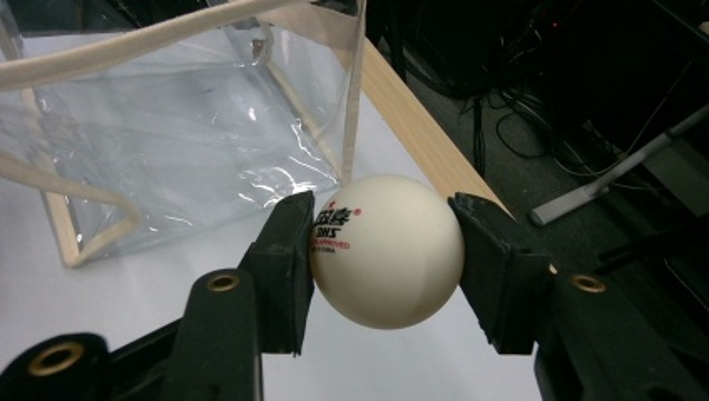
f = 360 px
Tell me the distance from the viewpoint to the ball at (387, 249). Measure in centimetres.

7.9 cm.

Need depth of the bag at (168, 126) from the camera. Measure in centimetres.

36.0 cm.

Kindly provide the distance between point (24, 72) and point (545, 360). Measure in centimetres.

18.7 cm.

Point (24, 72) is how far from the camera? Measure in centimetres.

13.3 cm.

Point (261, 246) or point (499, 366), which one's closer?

Point (261, 246).

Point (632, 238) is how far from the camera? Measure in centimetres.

139.4 cm.

